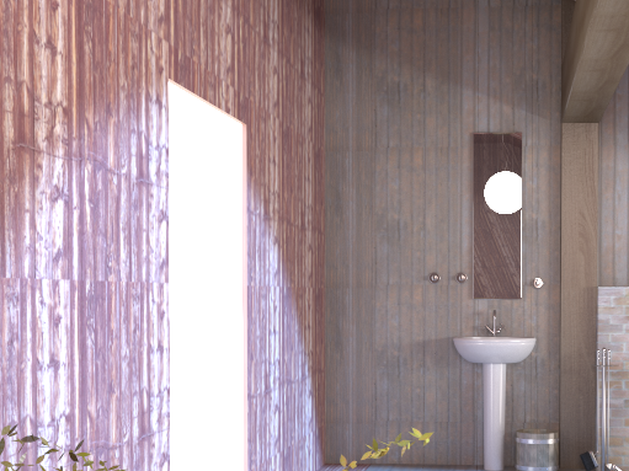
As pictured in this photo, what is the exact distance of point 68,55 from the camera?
3.71m

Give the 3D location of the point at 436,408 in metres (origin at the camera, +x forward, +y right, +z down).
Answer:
(7.85, 0.89, 1.26)

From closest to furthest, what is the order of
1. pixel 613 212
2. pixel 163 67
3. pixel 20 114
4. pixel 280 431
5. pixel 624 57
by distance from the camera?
1. pixel 20 114
2. pixel 163 67
3. pixel 624 57
4. pixel 280 431
5. pixel 613 212

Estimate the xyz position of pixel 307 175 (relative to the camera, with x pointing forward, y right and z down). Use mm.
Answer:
(7450, -45, -401)

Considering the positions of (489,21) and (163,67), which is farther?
(489,21)

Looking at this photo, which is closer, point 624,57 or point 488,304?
point 624,57

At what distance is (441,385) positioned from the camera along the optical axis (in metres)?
7.85

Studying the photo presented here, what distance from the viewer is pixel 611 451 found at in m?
7.40

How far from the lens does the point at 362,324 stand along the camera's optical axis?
7982 mm

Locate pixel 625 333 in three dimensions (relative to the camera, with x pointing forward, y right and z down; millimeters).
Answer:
(7430, 2167, 681)

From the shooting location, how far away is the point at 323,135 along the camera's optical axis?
26.3 ft

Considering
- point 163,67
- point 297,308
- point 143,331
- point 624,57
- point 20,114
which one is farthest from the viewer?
point 297,308

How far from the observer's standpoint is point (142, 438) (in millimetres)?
4278

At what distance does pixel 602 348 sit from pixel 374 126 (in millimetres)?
2305

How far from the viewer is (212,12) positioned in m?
5.33

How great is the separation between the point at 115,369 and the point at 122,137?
860 millimetres

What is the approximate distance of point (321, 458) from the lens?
25.7ft

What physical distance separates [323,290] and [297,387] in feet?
3.58

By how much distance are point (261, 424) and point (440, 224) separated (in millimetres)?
2448

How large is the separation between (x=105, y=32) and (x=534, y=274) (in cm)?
452

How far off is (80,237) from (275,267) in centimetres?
280

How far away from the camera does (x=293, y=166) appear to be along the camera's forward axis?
277 inches
